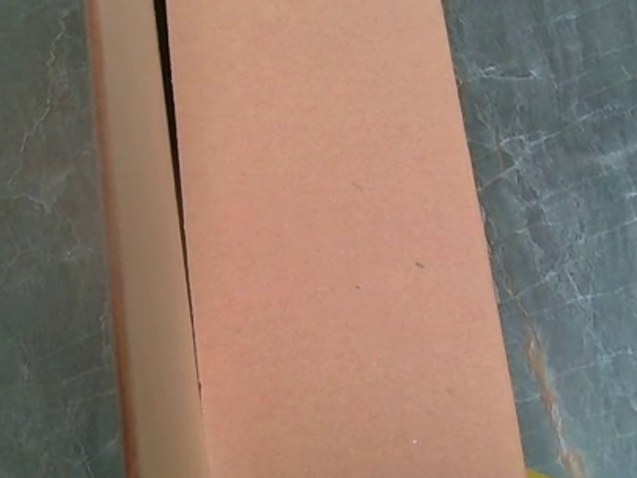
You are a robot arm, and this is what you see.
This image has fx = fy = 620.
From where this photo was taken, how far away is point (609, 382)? 172 mm
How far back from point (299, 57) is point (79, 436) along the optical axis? 96 mm
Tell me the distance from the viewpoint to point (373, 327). 74 mm
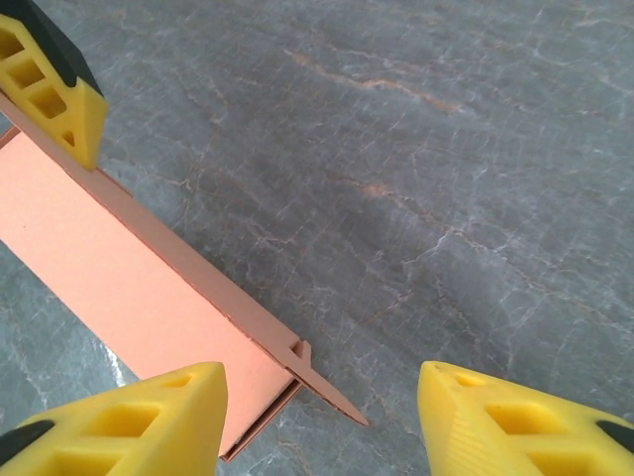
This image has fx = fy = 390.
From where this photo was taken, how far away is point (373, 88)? 339 mm
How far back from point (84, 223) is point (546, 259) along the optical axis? 105 mm
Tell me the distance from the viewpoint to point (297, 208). 291 mm
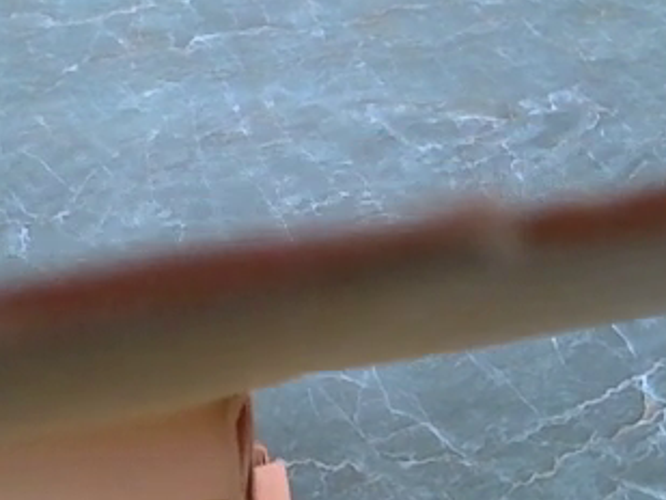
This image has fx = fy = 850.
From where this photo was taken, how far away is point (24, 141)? 285 mm
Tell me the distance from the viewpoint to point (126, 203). 261 mm
